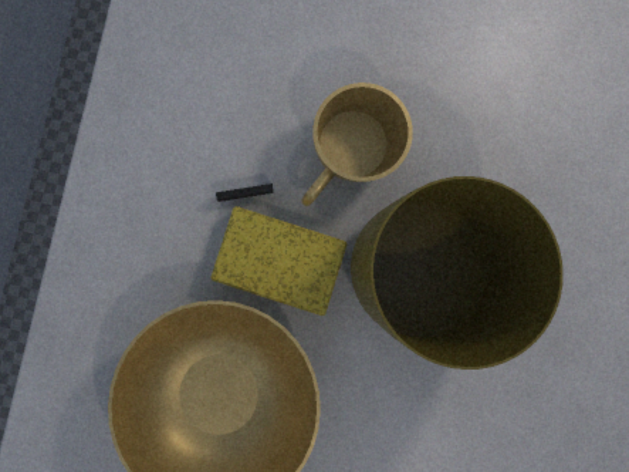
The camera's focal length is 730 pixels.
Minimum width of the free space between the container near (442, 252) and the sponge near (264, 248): 8 millimetres
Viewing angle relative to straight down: 4 degrees
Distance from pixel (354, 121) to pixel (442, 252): 147 millimetres
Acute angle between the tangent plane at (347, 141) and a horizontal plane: 0 degrees
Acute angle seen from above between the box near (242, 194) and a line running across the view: 9 degrees
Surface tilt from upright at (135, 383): 33 degrees
